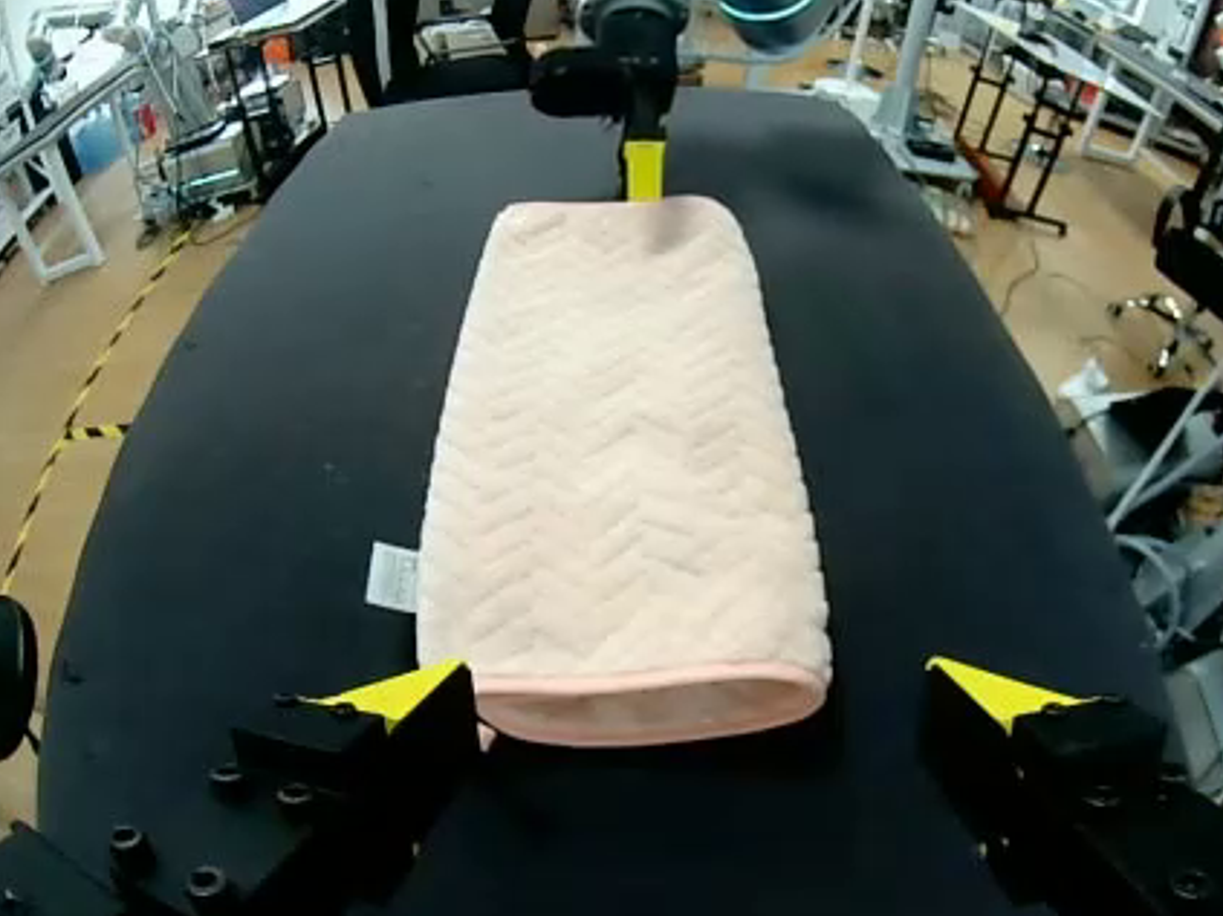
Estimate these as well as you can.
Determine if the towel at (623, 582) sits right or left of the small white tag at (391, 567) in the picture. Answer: right
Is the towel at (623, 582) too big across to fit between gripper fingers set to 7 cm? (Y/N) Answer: Y
